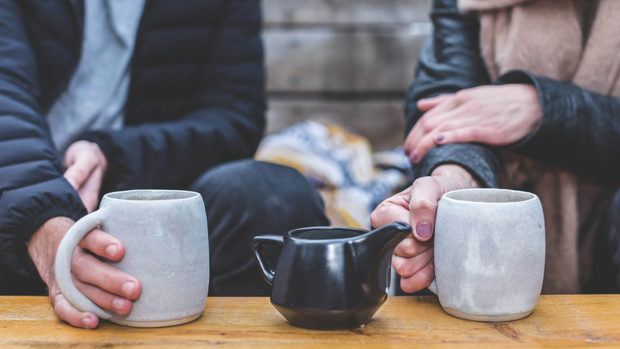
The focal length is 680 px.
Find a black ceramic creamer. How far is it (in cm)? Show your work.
Location: (330, 273)
Edge pixels: (270, 283), (389, 263)
Apparent span = sqrt((389 - 270)**2 + (283 - 263)**2) = 121 px
Actual span ~ 9.9 cm
Depth = focal length * actual span / apparent span = 680 * 9.9 / 121 = 55.6 cm
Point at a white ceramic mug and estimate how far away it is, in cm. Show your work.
Location: (149, 254)
Edge pixels: (64, 236), (208, 269)
Apparent span = sqrt((208 - 64)**2 + (269 - 236)**2) = 148 px
Actual span ~ 12.5 cm
Depth = focal length * actual span / apparent span = 680 * 12.5 / 148 = 57.4 cm
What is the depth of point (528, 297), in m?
0.59
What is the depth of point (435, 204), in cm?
61.5
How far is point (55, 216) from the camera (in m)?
0.70
